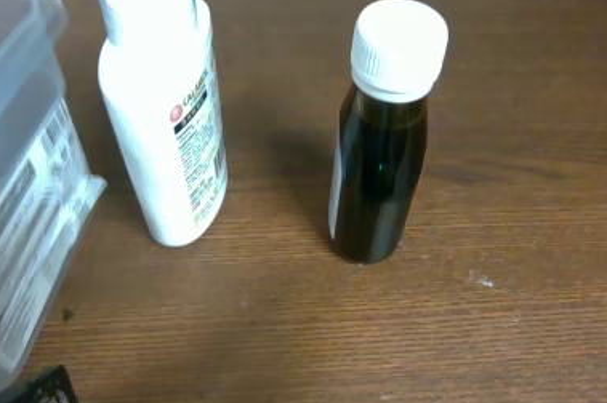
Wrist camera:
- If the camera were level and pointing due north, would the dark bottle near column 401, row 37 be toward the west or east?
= east
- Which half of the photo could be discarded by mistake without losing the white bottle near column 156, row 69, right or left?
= right
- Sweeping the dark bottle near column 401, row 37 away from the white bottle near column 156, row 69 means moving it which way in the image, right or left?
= right
